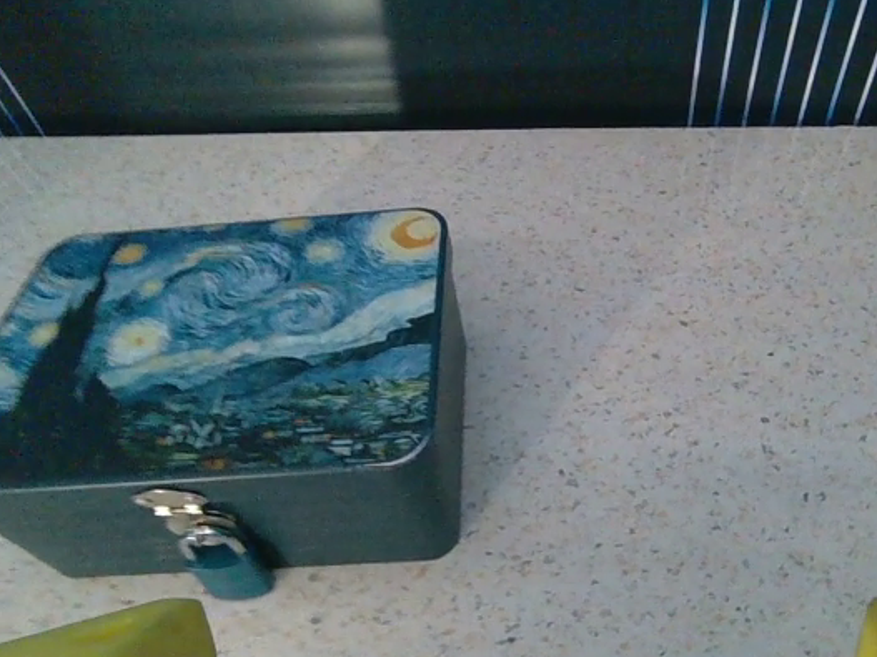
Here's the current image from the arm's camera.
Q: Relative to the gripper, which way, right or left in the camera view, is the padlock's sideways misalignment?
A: left
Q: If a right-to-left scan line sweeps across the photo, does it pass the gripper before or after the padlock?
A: before
